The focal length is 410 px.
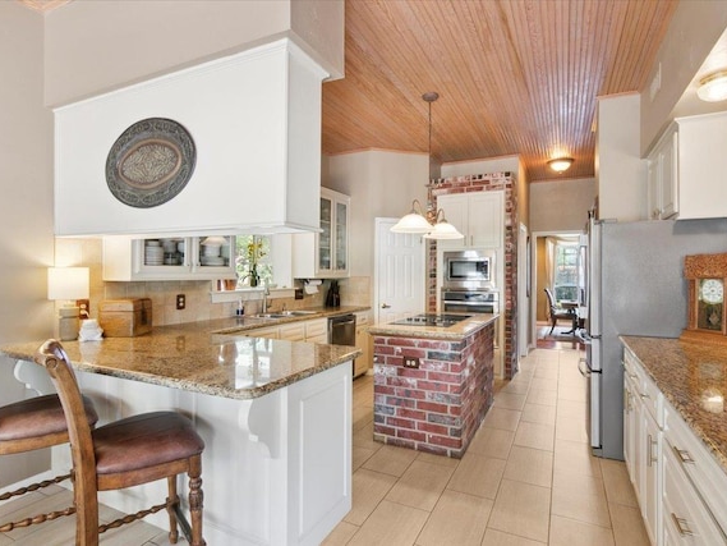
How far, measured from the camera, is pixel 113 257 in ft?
9.08

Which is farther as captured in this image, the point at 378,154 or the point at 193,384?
the point at 378,154

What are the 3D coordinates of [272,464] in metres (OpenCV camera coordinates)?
(-0.39, 0.83, 1.75)

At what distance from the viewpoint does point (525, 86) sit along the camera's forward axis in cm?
352

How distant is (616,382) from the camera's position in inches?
113

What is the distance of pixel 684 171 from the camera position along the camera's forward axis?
2.51m

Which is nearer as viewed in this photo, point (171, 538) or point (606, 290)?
point (171, 538)

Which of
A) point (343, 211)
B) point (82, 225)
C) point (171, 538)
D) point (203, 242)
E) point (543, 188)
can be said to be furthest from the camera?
point (543, 188)

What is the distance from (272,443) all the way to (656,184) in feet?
10.5

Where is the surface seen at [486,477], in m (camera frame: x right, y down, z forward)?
(0.79, 1.32, 2.66)

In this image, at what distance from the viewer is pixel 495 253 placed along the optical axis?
526cm

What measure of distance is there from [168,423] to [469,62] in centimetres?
311

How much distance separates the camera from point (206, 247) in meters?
3.38

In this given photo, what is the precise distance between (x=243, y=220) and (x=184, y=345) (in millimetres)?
874

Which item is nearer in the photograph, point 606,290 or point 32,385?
point 32,385

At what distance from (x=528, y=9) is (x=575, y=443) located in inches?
121

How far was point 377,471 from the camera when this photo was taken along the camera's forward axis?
2.71 m

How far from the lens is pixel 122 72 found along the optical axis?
2.25 m

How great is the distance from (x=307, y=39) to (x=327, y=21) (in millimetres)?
271

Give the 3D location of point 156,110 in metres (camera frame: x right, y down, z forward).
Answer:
(-1.15, -0.90, 2.23)

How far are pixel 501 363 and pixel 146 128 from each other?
15.1 feet

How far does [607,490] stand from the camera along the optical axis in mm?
2509

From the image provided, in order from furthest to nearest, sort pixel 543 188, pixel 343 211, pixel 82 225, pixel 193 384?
pixel 543 188, pixel 343 211, pixel 82 225, pixel 193 384
